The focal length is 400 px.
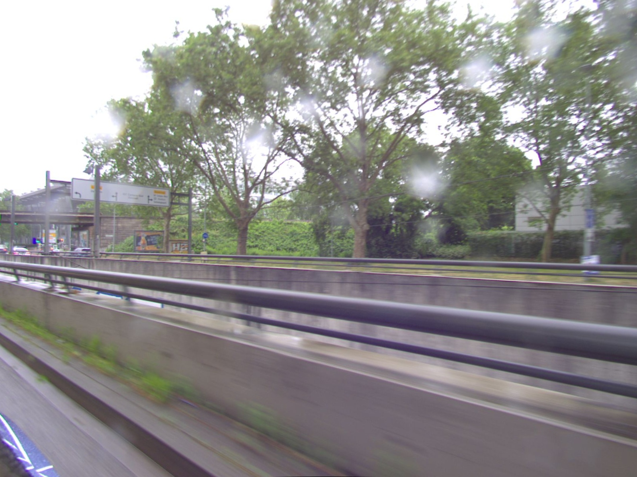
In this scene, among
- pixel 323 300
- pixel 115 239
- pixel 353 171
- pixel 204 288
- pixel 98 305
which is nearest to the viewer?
pixel 323 300

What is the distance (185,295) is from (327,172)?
12.9 metres

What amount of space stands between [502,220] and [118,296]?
4901 centimetres

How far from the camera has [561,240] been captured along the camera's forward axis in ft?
116

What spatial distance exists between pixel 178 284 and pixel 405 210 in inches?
993

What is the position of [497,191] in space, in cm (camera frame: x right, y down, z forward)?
(1385, -353, 3040)

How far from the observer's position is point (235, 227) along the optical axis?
38890 mm

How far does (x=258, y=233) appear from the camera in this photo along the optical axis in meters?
64.4

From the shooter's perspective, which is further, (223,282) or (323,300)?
(223,282)

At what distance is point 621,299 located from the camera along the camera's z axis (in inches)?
299

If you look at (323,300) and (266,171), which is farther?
(266,171)

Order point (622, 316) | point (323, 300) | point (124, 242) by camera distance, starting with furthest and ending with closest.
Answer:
point (124, 242) → point (323, 300) → point (622, 316)

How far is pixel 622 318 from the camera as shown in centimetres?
761

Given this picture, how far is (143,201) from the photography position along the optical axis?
1572 inches

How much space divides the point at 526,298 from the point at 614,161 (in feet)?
92.9

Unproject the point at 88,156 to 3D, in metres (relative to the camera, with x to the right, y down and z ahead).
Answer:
(-26.30, -9.18, 45.93)

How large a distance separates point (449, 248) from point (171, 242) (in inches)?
1438

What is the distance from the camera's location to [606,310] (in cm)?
777

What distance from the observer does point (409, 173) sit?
44533 millimetres

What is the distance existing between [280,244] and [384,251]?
24.0 meters

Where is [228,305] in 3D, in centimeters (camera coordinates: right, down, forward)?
(-368, 267, 1632)

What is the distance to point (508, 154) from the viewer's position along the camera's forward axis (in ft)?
109

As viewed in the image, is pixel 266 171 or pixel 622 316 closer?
pixel 622 316
